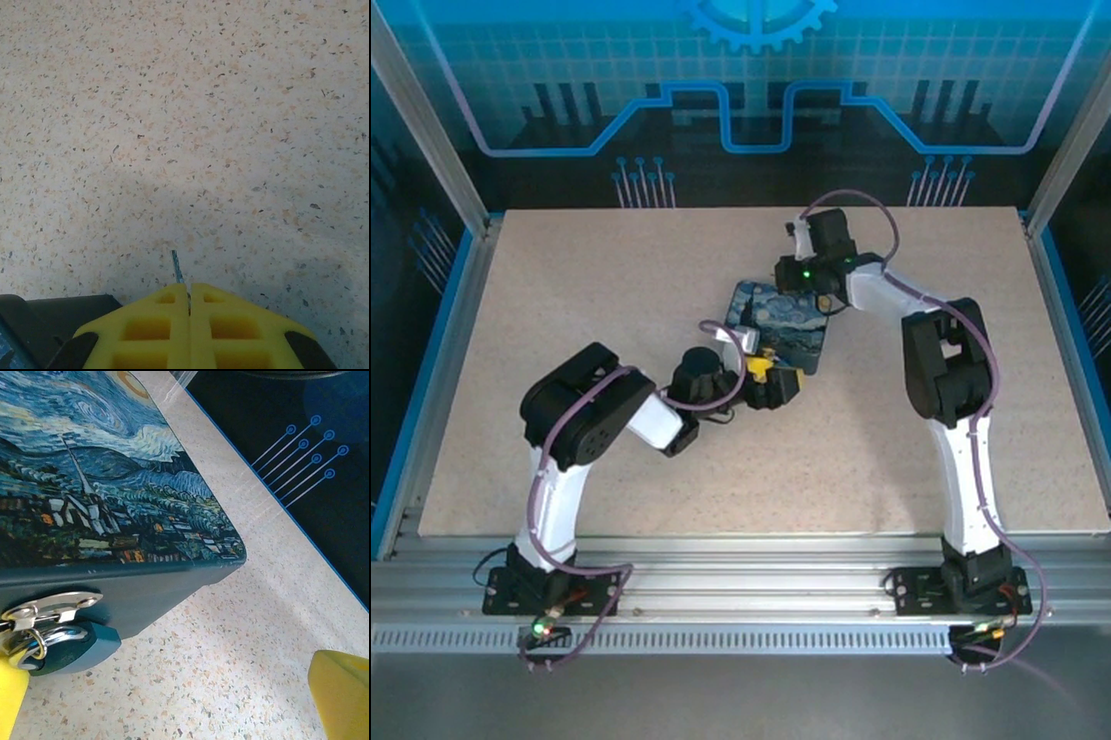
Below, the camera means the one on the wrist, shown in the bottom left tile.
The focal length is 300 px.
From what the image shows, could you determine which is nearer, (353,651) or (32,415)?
(32,415)

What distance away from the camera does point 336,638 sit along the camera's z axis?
35.4 centimetres

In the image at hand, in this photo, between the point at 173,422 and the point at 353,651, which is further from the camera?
the point at 173,422

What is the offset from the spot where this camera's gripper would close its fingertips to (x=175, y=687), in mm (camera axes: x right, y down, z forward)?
(1, 35, 63)

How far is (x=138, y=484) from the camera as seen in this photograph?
9.5cm

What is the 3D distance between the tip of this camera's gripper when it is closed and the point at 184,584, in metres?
0.026

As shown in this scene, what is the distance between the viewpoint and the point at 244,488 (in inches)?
18.08

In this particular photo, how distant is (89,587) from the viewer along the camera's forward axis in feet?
0.217

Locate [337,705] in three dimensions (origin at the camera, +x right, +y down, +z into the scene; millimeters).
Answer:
(41, 40, 82)

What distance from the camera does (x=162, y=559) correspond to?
82mm

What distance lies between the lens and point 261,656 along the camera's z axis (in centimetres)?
22.8

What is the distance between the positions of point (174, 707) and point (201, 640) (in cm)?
5.0

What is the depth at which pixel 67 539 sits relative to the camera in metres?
0.062

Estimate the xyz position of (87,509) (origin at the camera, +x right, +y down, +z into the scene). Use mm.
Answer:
(-24, -11, 72)

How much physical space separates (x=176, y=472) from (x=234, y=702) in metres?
0.138

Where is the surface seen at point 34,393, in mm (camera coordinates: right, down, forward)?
(-45, -48, 86)

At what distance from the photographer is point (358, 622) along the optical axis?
1.478 ft

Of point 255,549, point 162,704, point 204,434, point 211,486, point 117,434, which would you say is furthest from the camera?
point 204,434

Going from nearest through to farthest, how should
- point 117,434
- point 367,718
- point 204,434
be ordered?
point 367,718 → point 117,434 → point 204,434

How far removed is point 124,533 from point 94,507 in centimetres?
1.0

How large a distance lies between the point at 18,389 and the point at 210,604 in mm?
176

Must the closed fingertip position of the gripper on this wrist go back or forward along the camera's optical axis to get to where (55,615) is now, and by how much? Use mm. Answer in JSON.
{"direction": "back", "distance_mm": 23}

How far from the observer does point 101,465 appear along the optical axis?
87mm

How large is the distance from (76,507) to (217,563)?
0.050 metres

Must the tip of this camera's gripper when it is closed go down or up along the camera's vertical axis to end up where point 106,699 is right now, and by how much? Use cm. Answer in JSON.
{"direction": "down", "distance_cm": 2.8}

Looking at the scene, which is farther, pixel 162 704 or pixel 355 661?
pixel 162 704

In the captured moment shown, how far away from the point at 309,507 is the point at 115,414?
1.807ft
